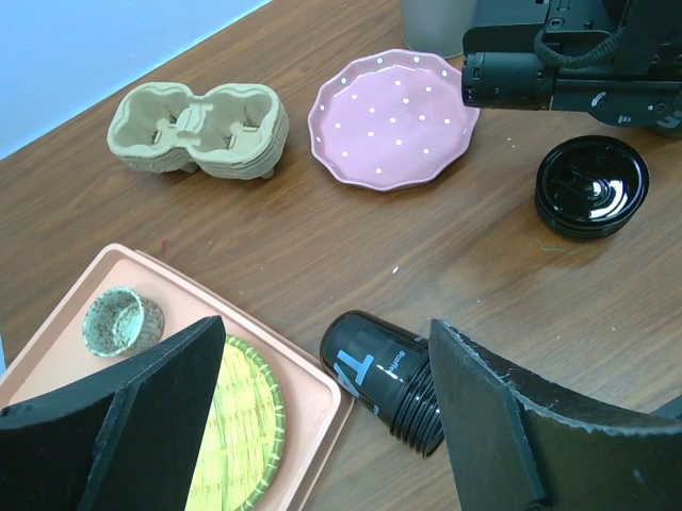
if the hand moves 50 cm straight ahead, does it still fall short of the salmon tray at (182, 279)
no

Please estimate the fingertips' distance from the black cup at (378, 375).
19.7 cm

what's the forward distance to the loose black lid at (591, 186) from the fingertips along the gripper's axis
21.9 cm

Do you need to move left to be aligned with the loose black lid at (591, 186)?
no

